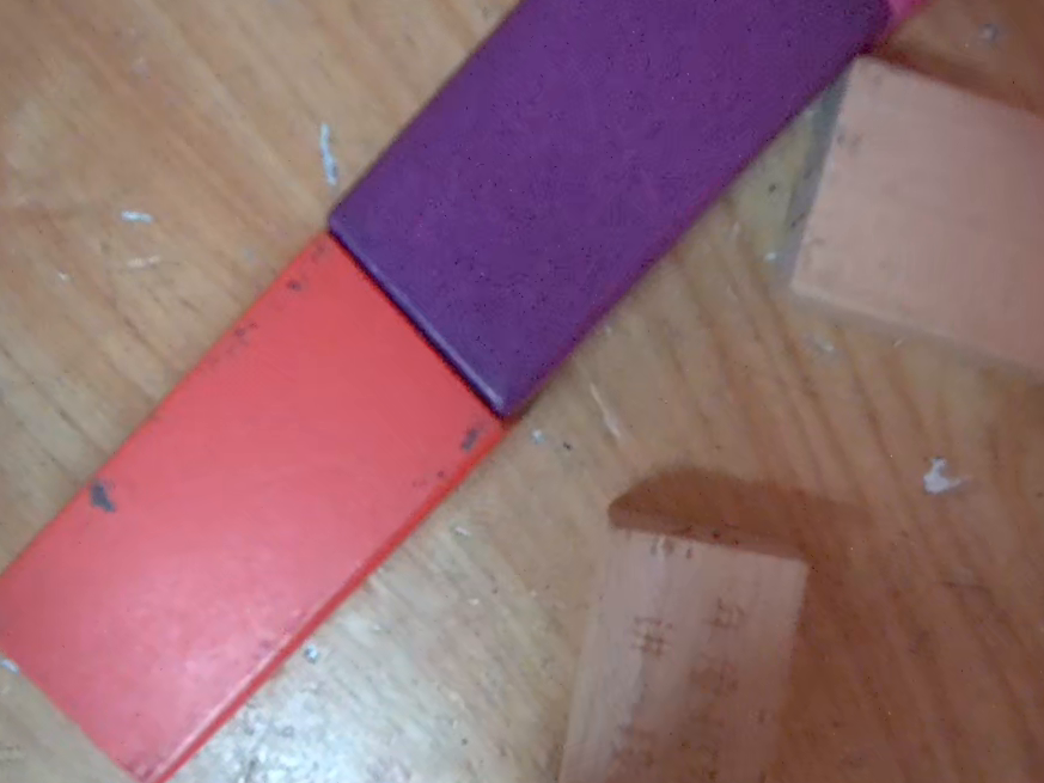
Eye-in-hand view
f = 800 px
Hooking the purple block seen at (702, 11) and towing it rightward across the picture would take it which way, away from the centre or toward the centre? away from the centre
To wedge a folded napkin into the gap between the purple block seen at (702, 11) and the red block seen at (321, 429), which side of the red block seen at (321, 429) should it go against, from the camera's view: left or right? right
